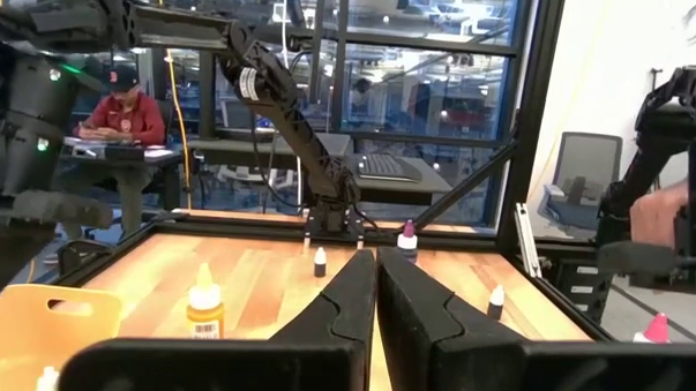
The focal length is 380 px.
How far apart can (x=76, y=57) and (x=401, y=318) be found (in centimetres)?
37.8

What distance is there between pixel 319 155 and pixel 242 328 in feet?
1.037

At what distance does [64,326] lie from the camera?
369 millimetres

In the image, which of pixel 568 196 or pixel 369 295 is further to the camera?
pixel 568 196

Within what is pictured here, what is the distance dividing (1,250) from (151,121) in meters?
2.563

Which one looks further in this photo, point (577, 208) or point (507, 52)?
point (507, 52)

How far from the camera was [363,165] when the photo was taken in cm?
130.2

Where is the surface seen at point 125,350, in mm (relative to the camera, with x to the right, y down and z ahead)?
(-21, 15, 34)

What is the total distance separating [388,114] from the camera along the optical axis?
3.281 metres

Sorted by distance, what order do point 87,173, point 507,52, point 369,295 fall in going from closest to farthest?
point 369,295, point 87,173, point 507,52

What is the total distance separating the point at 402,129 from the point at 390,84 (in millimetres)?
398

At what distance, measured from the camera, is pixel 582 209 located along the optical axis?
2.867m

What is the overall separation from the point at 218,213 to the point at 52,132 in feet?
1.951

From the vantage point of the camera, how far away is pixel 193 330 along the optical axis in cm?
35.9

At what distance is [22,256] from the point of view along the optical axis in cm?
28.7

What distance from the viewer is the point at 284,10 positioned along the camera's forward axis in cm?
292.2

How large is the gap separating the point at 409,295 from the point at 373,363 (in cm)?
38.1

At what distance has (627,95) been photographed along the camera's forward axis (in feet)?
8.509

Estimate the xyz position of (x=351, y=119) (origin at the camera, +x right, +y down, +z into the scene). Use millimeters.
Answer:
(28, -668, 3293)

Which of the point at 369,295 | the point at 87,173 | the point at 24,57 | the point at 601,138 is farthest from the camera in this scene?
the point at 601,138

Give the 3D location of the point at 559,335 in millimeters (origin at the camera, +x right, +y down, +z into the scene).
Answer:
(287, 190, 505)

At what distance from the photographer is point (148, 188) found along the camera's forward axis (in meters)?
2.426

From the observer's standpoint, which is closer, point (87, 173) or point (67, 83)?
point (67, 83)
